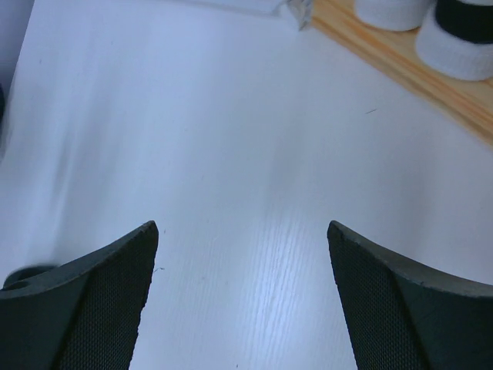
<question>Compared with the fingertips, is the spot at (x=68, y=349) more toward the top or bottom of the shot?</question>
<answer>bottom</answer>
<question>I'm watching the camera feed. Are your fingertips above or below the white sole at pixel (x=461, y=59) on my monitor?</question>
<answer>below</answer>
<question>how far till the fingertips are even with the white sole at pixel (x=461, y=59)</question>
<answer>0.143 metres</answer>
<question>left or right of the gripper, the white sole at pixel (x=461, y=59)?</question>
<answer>right</answer>
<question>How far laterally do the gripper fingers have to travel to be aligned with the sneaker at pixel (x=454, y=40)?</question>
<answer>0.162 metres right</answer>
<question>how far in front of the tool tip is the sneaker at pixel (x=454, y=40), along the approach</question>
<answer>0.148 metres</answer>
